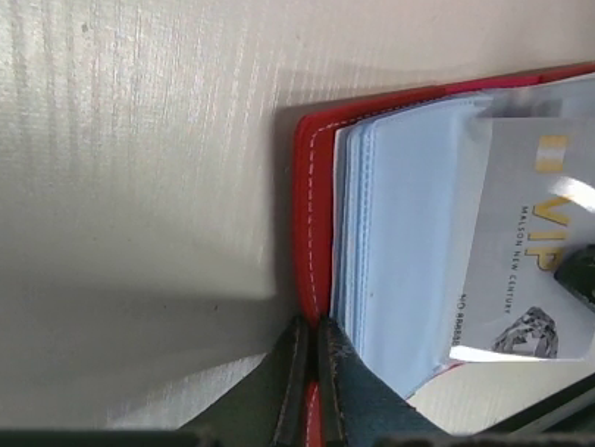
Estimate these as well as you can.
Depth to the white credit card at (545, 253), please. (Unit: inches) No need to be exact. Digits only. 7
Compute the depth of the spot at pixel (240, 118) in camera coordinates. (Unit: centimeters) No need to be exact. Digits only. 12
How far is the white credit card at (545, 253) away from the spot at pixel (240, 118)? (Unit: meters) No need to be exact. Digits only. 0.11
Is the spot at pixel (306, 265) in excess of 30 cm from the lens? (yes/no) No.
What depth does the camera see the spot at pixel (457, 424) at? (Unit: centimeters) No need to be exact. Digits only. 23
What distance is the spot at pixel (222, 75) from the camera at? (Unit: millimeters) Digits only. 111
